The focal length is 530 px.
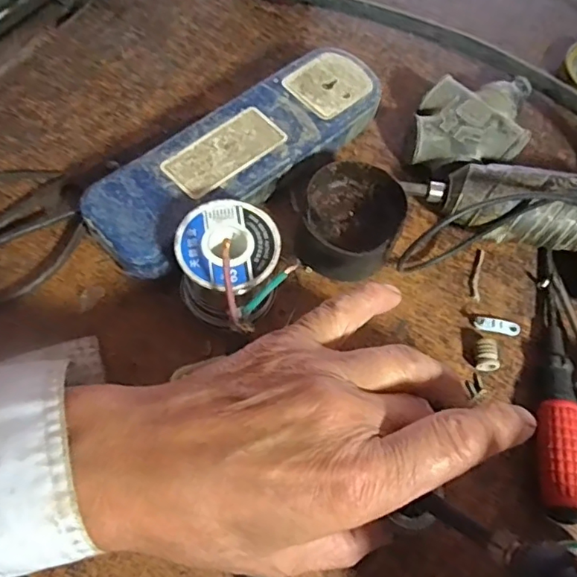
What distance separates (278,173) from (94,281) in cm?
12.4

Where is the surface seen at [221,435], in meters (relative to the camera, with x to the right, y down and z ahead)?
(-0.024, 0.053, 0.185)

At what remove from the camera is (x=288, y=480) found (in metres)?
0.18

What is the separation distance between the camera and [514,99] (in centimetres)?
35.1

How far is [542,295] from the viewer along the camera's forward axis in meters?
0.32

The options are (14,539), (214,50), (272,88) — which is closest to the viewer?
(14,539)

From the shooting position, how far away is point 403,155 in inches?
14.42

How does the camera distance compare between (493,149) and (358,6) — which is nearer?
(493,149)

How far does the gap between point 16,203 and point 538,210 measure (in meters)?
0.30

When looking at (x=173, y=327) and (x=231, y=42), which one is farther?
(x=231, y=42)

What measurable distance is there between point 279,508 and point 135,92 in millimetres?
301

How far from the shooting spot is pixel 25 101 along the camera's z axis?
1.148 feet

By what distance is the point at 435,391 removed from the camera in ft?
0.74

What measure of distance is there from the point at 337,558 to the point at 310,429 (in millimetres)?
73

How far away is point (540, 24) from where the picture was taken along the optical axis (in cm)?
43.7

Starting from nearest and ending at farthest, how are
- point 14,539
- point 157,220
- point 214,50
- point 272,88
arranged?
point 14,539
point 157,220
point 272,88
point 214,50

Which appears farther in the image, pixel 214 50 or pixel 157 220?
pixel 214 50

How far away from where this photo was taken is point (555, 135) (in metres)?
0.38

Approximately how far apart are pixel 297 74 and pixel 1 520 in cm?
29.4

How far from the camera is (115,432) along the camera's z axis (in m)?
0.19

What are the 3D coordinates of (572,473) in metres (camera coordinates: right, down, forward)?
(0.134, 0.087, 0.252)

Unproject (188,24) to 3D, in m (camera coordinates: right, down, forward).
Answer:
(-0.075, -0.198, 0.400)

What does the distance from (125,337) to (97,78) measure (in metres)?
0.19
